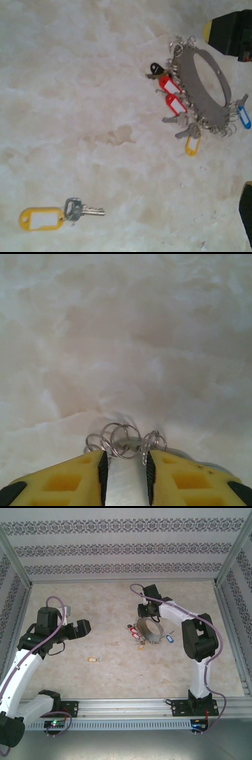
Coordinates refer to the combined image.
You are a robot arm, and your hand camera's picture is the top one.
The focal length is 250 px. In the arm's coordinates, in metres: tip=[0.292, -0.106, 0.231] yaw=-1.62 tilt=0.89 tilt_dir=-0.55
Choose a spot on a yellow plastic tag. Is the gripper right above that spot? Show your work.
Yellow plastic tag: at (50, 218)
Going straight down, the gripper lands at: (14, 181)
Gap right in the image ~ 0.043 m
Gap up in the image ~ -0.039 m
Image right, in the arm's axes = (cos(yaw), sin(yaw)) = (cos(-1.62), sin(-1.62)) = (-0.049, -0.999)
Image up, in the arm's axes = (-sin(yaw), cos(yaw)) = (0.999, -0.049)
Move = gap right * image right + gap up * image up = 0.043 * (-0.049, -0.999) + (-0.039) * (0.999, -0.049) = (-0.041, -0.041) m
Target = tip + move = (0.292, -0.106) + (-0.041, -0.041) = (0.251, -0.147) m
Length of the move = sqrt((-0.041)**2 + (-0.041)**2) = 0.058 m
Lined up (within 0.02 m)? 0.058 >= 0.02, so no
